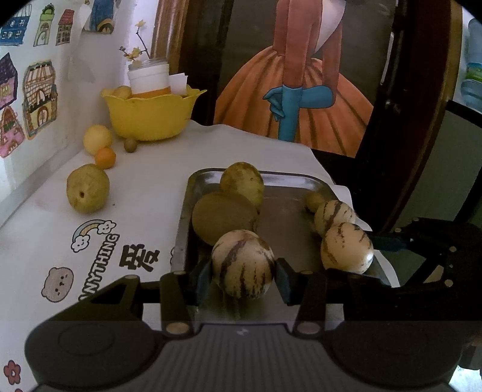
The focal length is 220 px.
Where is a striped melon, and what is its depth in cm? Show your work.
Pixel: (243, 260)
Edges: (242, 229), (242, 298)
Size in the image = 298 - 229 = 69 px
Physical size ~ 4.9 cm
Distance from the camera = focal length * physical size / size in the image = 220 * 4.9 / 69 = 15.6 cm
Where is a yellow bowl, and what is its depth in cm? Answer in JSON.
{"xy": [159, 117], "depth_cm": 35.3}
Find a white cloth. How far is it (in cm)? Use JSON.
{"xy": [149, 178], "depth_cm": 29.6}
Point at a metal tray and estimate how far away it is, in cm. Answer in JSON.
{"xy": [285, 225], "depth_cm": 25.9}
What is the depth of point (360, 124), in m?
0.754
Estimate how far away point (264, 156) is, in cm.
43.0
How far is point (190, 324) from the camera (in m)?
0.061
